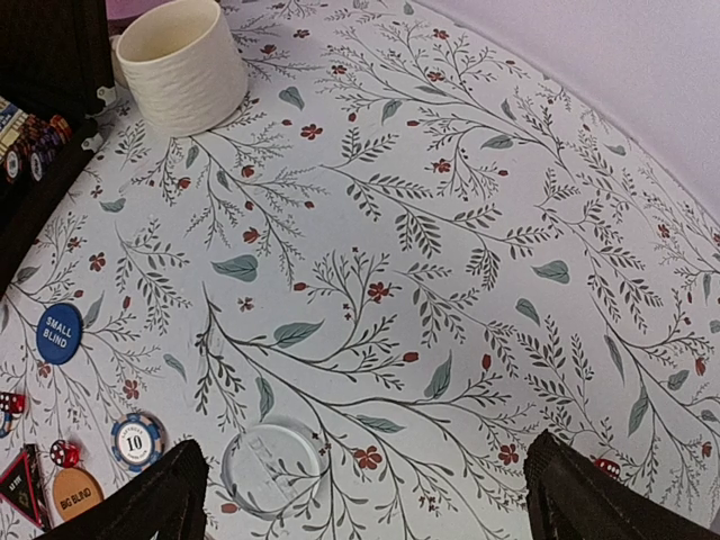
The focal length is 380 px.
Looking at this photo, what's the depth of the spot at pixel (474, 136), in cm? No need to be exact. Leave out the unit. 30
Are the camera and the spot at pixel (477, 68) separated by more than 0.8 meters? no
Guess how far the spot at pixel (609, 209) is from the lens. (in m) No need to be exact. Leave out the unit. 0.28
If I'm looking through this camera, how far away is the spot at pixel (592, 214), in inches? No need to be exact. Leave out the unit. 11
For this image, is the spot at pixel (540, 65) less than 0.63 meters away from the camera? yes
